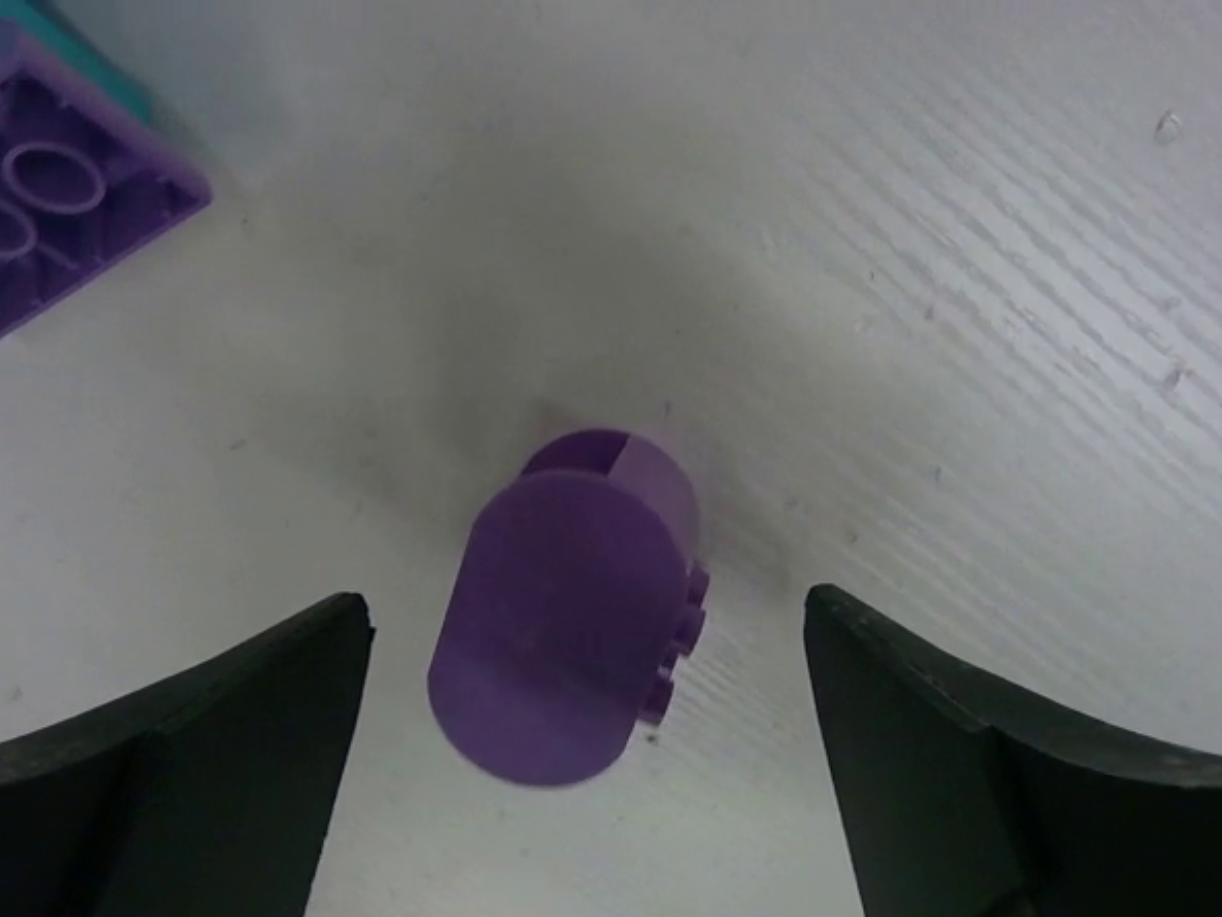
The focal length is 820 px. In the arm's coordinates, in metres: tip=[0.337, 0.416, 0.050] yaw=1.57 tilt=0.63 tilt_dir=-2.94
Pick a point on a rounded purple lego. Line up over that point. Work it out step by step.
Rounded purple lego: pixel (571, 621)
Going straight down, the gripper lands at: (585, 605)
Offset right in the picture ≈ 0.001 m
Offset up in the picture ≈ 0.002 m
Picture right, in the arm's axes = (cos(yaw), sin(yaw)) = (cos(1.57), sin(1.57)) = (0.001, 1.000)
Picture up, in the arm's axes = (-sin(yaw), cos(yaw)) = (-1.000, 0.001)
Move = offset right · picture right + offset up · picture up = 0.001 · (0.001, 1.000) + 0.002 · (-1.000, 0.001) = (-0.002, 0.001) m
Goal = tip + move = (0.337, 0.416) + (-0.002, 0.001) = (0.335, 0.417) m
Distance to move = √((-0.002)² + 0.001²) = 0.002 m
Lined up before moving (within 0.02 m)? 0.002 < 0.02, so yes
